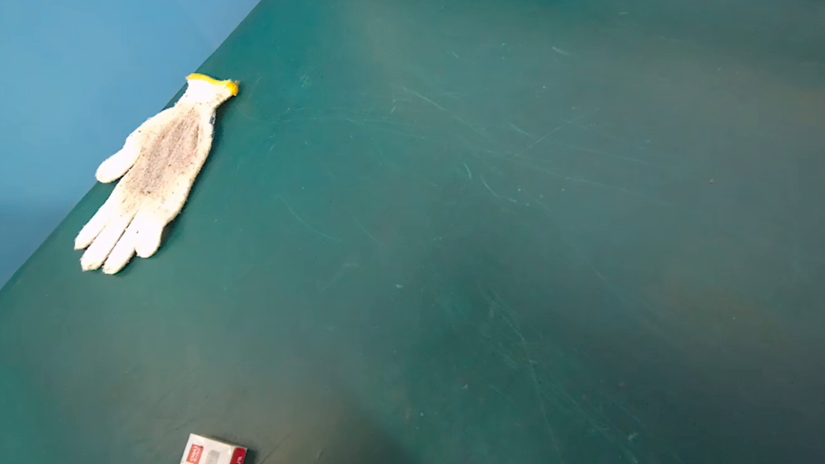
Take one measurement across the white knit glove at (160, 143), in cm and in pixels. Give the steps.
Physical size ≈ 21.9 cm
Opposite edges: (102, 267), (194, 74)
Apparent size = √((194 − 102)² + (267 − 74)²) = 214 px
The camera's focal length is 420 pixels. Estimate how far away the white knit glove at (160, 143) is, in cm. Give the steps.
Depth = focal length × physical size ÷ apparent size = 420 × 21.9 ÷ 214 = 43.0 cm
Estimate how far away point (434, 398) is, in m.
0.238
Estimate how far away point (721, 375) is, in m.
0.196
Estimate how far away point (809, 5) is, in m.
0.258
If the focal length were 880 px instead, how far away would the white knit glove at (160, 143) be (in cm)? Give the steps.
Depth = focal length × physical size ÷ apparent size = 880 × 21.9 ÷ 214 = 90.1 cm
